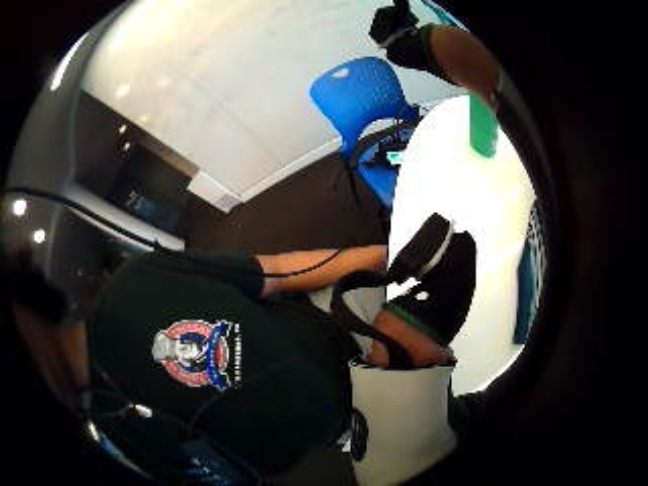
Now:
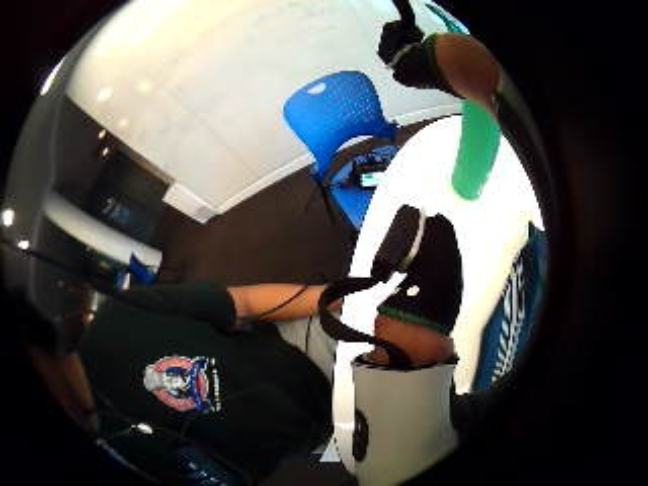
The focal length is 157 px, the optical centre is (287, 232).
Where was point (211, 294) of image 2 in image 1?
[237, 264]
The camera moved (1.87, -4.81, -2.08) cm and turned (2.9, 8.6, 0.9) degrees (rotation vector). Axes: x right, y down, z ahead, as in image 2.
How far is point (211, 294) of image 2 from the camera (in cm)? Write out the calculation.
Match in image 1: (237, 264)
Lens distortion: too large to triangulate
Depth by eye ≈ 27.3 cm
